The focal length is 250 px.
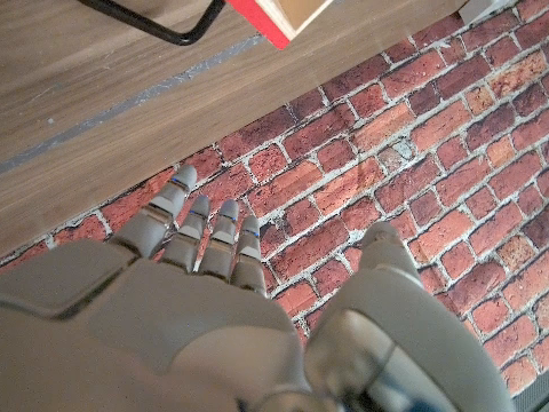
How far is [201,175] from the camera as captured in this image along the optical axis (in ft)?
1.777

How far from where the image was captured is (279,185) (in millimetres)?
587

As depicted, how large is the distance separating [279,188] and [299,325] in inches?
11.21

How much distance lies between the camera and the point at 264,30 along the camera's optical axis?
15.4 cm

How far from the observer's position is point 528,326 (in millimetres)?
652

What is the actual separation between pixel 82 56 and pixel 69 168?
182mm

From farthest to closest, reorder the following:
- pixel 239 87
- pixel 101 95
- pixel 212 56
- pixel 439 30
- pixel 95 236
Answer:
pixel 439 30 → pixel 95 236 → pixel 239 87 → pixel 212 56 → pixel 101 95

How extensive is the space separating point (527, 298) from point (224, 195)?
75.1cm

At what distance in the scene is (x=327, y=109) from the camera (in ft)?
2.054

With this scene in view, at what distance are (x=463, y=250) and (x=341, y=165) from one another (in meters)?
0.352

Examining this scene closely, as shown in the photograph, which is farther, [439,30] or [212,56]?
[439,30]

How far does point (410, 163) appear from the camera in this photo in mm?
655

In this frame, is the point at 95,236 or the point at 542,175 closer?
the point at 95,236

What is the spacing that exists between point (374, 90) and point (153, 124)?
0.535 m

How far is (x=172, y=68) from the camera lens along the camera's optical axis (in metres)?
0.273

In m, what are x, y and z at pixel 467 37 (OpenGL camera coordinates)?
(0.509, 0.416, -0.751)

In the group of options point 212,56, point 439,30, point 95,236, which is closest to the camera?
point 212,56

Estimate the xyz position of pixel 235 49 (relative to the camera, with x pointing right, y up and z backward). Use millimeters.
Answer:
(-50, 175, -311)

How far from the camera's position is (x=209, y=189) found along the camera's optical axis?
1.787ft

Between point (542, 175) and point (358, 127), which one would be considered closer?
point (358, 127)

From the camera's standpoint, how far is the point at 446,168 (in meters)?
0.685

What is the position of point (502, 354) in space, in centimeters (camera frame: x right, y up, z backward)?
(52.2, -31.8, -63.4)

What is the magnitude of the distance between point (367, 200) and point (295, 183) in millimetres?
175
